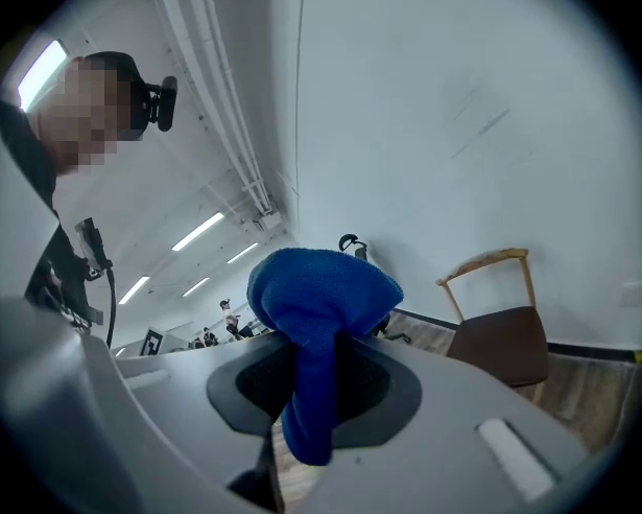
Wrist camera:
Guess how far the surface at (173, 254) is from the lens. [metres] A rough figure will do.
=> 3.5m
Which of these two is further from the camera: the surface at (205, 287), the surface at (402, 279)?
=> the surface at (205, 287)
Straight-line distance, the surface at (402, 279) to the cloth near (319, 306), in metres? A rough figure will do.
=> 1.4m
Give the depth of the surface at (283, 122) relative to the camera. [metres] A rough figure will do.
=> 1.3m
How far is the surface at (228, 218) from me, looking through this camera, in metres? A rough figure will do.
=> 4.0m
What distance separates the surface at (192, 136) from the camera, in metres? A rough figure will do.
=> 1.7m
